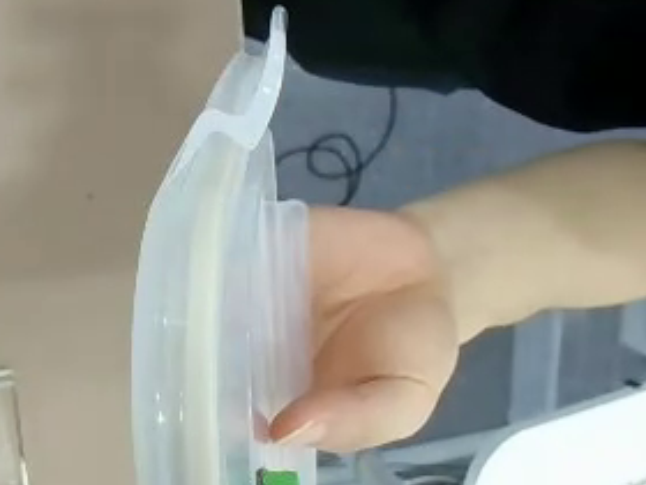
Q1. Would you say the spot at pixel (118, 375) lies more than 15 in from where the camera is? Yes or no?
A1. Yes

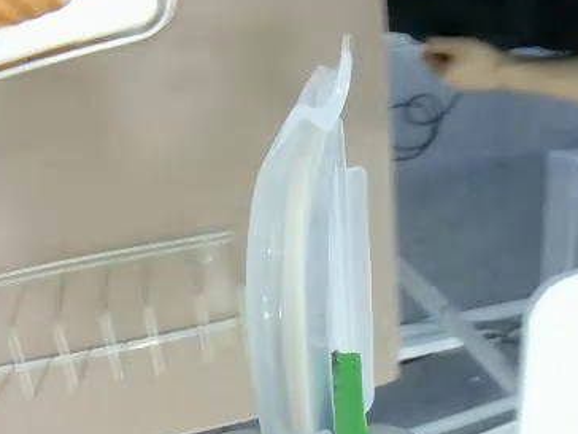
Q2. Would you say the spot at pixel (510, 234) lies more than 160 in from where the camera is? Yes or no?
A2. No

